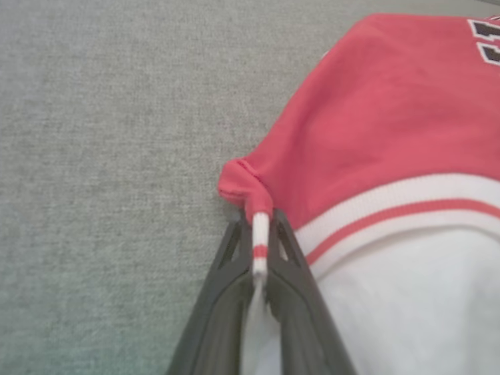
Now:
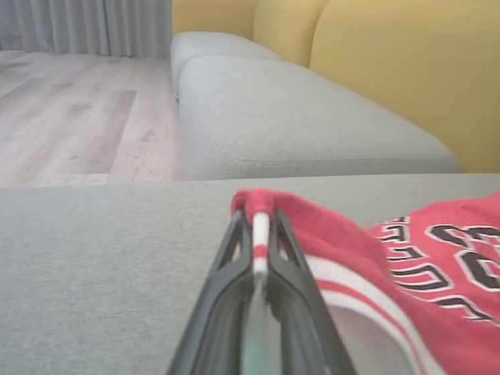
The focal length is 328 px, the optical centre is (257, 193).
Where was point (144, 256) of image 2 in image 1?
[140, 2]
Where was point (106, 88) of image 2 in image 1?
out of view
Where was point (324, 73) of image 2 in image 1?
out of view
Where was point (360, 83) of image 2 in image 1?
out of view
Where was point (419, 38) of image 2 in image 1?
out of view
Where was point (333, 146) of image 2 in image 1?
out of view
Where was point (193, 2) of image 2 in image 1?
out of view
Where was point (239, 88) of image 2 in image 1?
out of view
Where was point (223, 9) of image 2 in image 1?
out of view
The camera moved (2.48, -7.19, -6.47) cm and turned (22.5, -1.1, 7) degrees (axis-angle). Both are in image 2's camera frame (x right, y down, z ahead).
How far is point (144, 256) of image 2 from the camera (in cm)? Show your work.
In image 1: (140, 2)
Lens distortion: small
Corrected for the turn = (140, 2) rotated by (-22.5, 1.1, -7) degrees = (149, 162)
Shift in y = 162 - 256 = -94 px
Pixels from centre = 162 - 193 = -31 px
Depth = (focal length * move down - pixels from centre * move ahead) / shift = (328 * (-7.19) - (-31) * (-6.47)) / (-94) = (-2358.32 - 200.57) / (-94) = -2558.89 / (-94) = 27.2 cm
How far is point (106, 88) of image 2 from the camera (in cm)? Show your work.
In image 1: out of view, so can't triangulate
Depth ≈ 209.8 cm
